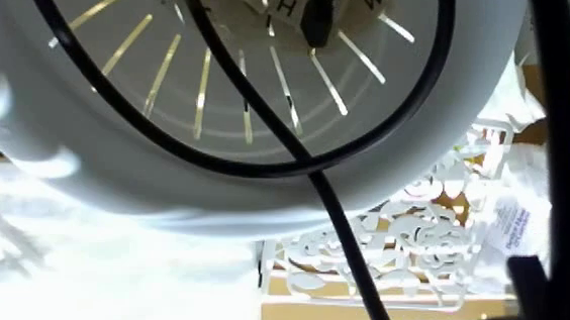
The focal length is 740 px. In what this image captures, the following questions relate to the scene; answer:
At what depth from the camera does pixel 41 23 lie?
1.265ft

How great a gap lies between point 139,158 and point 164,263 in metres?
0.173

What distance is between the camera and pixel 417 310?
0.576 metres

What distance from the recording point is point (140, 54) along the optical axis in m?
0.457

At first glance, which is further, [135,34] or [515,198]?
[515,198]

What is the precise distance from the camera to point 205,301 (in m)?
0.553

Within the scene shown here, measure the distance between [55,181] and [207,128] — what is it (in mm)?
101

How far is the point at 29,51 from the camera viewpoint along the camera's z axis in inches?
14.57

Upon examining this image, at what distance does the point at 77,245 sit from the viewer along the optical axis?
0.529 metres

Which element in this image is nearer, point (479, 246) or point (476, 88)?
point (476, 88)

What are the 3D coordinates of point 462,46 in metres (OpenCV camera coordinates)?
(0.089, -0.057, 0.367)

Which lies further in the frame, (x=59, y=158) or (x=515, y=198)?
(x=515, y=198)

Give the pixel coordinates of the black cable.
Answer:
(555, 49)

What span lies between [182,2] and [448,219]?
0.232m

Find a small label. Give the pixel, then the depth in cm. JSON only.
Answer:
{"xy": [510, 228], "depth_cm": 53.2}

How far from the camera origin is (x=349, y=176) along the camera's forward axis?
0.382 meters

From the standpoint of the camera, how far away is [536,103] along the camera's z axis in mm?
493

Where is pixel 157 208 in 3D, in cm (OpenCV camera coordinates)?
(-5.9, 2.4, 37.0)

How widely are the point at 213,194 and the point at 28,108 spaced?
0.089 metres
